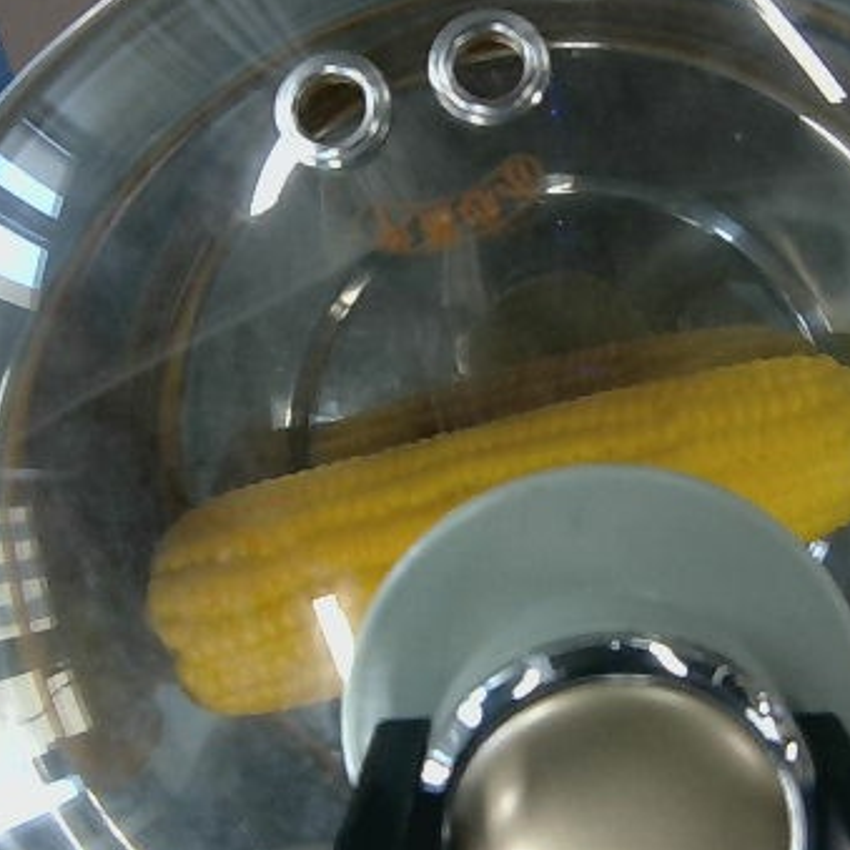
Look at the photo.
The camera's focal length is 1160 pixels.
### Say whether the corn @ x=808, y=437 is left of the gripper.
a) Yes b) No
b

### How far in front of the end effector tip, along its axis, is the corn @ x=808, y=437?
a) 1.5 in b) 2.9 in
b

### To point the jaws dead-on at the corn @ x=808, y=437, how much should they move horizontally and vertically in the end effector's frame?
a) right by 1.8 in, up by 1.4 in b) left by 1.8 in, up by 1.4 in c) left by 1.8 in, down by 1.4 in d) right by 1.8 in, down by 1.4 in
a

